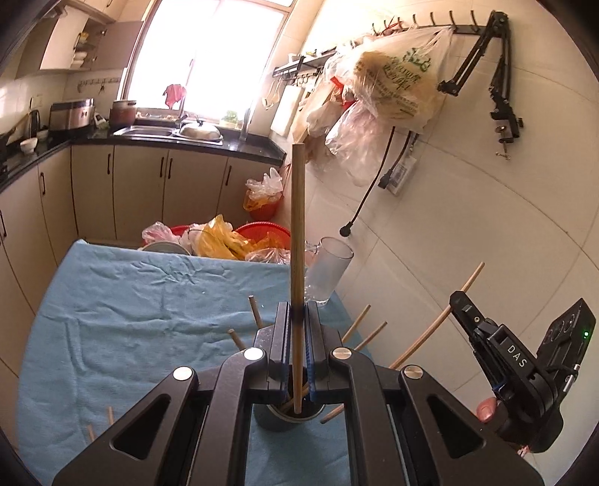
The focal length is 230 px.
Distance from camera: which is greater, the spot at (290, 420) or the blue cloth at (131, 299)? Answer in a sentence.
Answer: In terms of distance to the camera, between the spot at (290, 420) and the blue cloth at (131, 299) the larger belongs to the blue cloth at (131, 299).
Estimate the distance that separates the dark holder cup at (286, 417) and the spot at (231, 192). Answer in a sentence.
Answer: The 3D distance between the dark holder cup at (286, 417) and the spot at (231, 192) comes to 1.350 m.
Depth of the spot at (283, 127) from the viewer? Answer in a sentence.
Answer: As far as I can tell, the spot at (283, 127) is 1.352 m from the camera.
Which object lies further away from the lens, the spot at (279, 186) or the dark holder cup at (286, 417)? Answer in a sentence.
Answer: Of the spot at (279, 186) and the dark holder cup at (286, 417), the more remote from the camera is the spot at (279, 186).
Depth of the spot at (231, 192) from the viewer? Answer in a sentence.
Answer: In camera coordinates, the spot at (231, 192) has a depth of 1.381 m.
